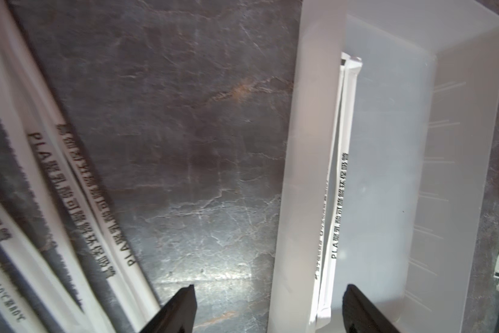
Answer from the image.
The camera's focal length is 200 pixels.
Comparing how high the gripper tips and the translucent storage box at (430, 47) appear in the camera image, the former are lower.
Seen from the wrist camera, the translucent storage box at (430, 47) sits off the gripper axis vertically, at 0.108 m up.
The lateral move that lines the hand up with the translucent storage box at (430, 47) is 0.168 m right.
